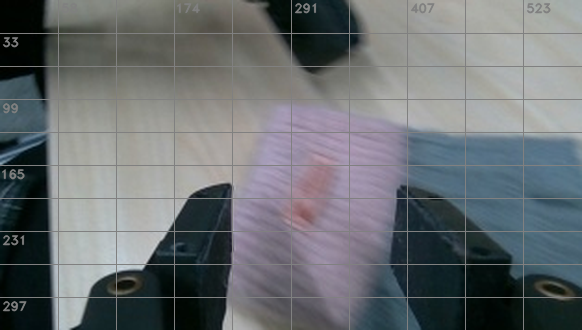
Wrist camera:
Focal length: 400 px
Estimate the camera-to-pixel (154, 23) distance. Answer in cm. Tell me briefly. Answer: Its depth is about 28.3 cm.
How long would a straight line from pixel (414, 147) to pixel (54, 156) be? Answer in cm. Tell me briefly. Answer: 18.4 cm
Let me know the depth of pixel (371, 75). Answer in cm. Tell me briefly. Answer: 22.1 cm or so.
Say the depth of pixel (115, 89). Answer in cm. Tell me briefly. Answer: Maybe 24.1 cm.
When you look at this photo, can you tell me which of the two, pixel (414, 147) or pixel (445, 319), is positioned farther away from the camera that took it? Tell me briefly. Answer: The more distant is pixel (414, 147).
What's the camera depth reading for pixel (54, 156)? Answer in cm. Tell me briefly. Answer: That's 21.1 cm.
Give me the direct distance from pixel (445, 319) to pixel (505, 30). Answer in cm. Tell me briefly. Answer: It's about 20.5 cm.
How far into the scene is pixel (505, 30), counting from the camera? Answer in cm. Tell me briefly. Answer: That's 22.9 cm.
